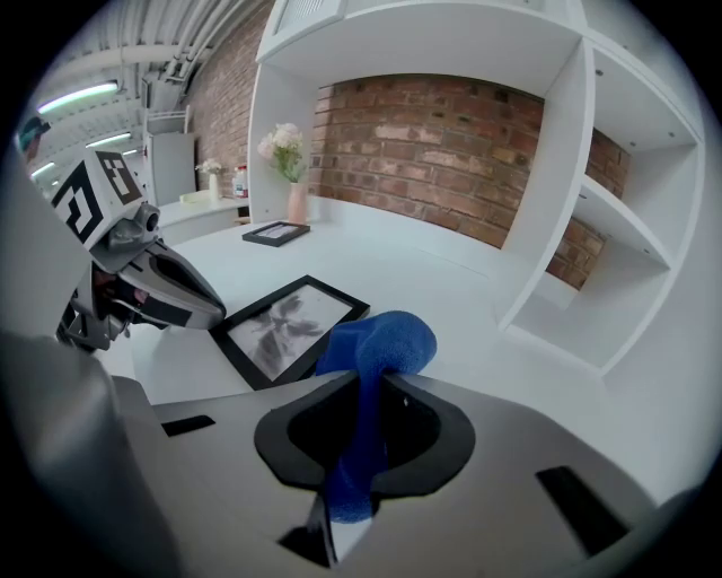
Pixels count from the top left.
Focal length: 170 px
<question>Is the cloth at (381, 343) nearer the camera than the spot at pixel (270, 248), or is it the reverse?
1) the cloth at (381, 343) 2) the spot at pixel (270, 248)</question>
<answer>1)</answer>
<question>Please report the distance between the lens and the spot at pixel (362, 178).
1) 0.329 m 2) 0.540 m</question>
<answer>2)</answer>
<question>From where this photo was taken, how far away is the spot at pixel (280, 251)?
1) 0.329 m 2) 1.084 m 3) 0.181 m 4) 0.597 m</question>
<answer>1)</answer>
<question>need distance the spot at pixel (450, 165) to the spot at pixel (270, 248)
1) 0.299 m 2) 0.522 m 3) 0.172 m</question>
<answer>2)</answer>
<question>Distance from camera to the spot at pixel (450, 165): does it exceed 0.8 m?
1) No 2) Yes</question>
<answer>1)</answer>
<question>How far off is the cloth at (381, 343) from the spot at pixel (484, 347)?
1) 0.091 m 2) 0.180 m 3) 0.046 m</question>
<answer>2)</answer>
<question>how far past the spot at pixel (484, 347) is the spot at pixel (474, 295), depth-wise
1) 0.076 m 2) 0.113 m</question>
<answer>2)</answer>
